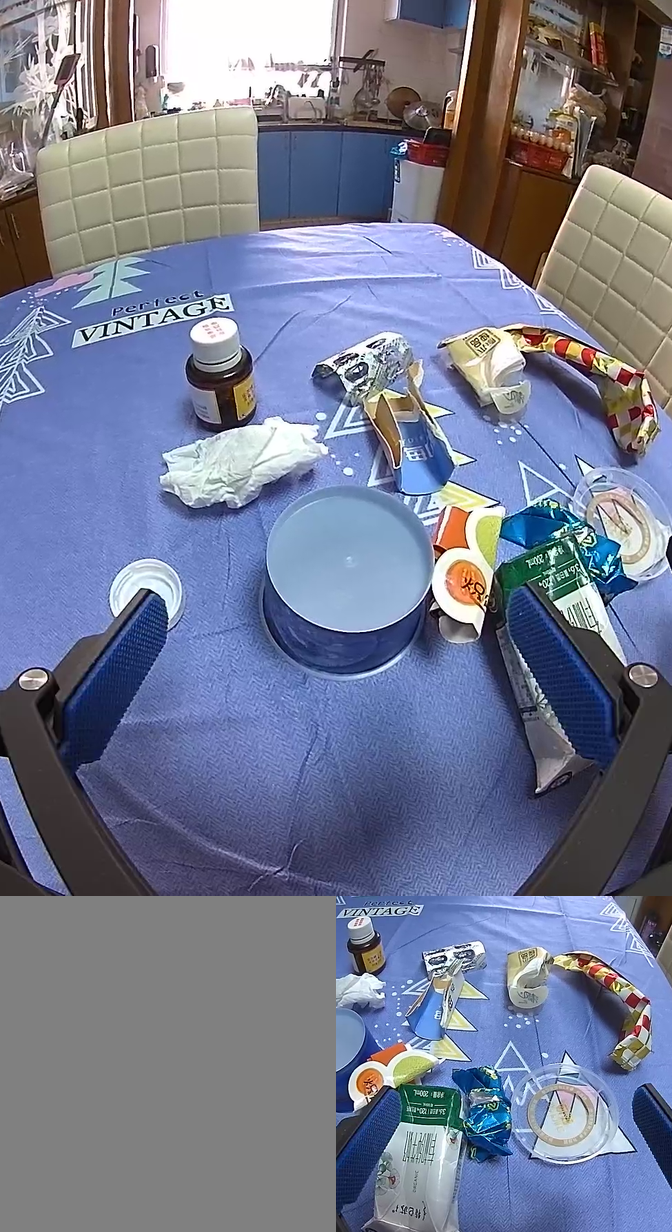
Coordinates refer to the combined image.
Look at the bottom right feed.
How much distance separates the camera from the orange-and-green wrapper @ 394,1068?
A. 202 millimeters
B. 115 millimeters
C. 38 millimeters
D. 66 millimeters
A. 202 millimeters
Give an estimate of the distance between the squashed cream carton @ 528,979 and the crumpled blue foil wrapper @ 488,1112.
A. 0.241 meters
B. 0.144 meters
B. 0.144 meters
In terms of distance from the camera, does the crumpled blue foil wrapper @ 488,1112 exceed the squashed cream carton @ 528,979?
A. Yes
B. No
B. No
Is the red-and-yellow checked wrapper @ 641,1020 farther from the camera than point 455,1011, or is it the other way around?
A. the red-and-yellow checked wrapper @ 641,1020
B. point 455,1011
B. point 455,1011
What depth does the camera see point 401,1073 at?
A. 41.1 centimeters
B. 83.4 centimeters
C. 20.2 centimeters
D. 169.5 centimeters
C. 20.2 centimeters
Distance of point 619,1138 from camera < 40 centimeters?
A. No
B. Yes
B. Yes
